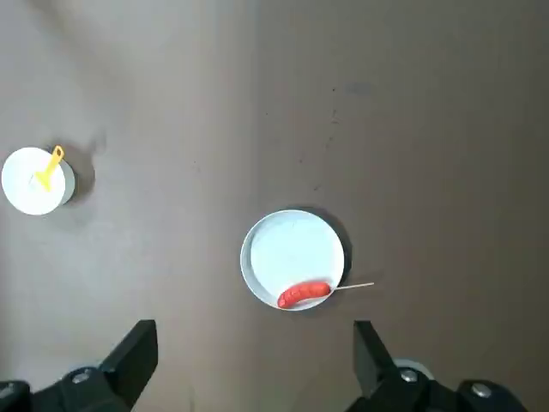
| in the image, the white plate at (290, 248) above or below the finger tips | Above |
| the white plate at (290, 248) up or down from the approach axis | Down |
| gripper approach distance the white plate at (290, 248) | 17 inches |
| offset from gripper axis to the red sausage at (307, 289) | Right: 2 inches / down: 6 inches |
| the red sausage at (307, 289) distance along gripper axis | 16 inches |
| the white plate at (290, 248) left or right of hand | Right |
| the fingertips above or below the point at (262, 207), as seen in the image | Below |
